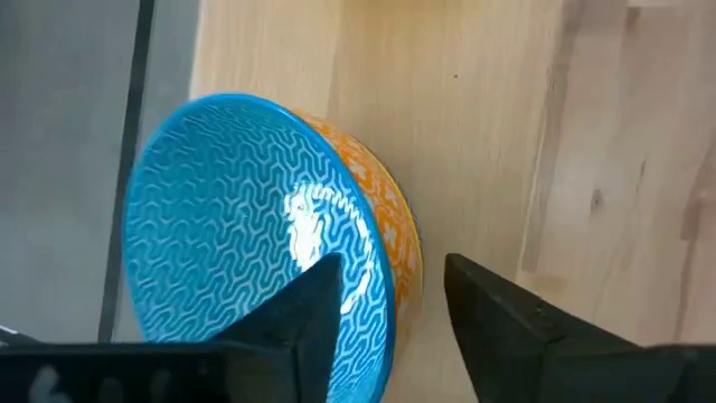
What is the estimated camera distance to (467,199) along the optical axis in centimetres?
17.7

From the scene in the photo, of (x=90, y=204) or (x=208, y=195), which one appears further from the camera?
(x=90, y=204)

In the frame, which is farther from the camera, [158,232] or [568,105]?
[568,105]

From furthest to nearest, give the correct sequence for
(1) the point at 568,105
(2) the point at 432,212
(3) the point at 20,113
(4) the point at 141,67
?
1. (3) the point at 20,113
2. (4) the point at 141,67
3. (1) the point at 568,105
4. (2) the point at 432,212

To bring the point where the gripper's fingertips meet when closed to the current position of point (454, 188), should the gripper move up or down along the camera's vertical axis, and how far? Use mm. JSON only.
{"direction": "up", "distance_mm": 27}

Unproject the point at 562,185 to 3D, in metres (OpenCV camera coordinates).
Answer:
(0.167, -0.016, 0.299)

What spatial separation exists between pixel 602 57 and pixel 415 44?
20.2 cm

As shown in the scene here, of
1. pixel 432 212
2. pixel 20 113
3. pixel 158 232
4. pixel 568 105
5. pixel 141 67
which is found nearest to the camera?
pixel 158 232

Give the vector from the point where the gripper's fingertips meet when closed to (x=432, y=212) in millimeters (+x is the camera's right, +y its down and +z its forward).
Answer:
(25, -16, 72)

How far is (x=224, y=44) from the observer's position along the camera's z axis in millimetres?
210

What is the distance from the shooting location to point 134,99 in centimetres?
139.2

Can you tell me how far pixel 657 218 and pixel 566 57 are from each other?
0.147 m

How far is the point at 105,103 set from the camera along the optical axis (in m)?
1.429

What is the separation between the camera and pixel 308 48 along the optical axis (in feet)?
0.640

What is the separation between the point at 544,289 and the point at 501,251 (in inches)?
6.53

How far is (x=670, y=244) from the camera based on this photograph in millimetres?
281

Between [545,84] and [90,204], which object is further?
[90,204]

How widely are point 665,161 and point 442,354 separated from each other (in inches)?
9.61

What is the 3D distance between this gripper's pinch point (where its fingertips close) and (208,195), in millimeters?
81

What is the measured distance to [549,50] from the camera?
0.975 feet

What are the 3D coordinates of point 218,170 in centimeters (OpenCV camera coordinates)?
(-5.5, -1.3, 13.9)

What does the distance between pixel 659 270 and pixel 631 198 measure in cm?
6.0

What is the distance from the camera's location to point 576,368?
5.1 centimetres

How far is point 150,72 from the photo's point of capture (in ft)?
4.484

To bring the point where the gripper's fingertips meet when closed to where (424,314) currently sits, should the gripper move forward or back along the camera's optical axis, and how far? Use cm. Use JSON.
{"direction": "forward", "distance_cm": 7.5}

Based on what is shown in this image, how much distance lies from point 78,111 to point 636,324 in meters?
1.873

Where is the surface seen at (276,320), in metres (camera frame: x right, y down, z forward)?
(-0.015, 0.021, 0.065)
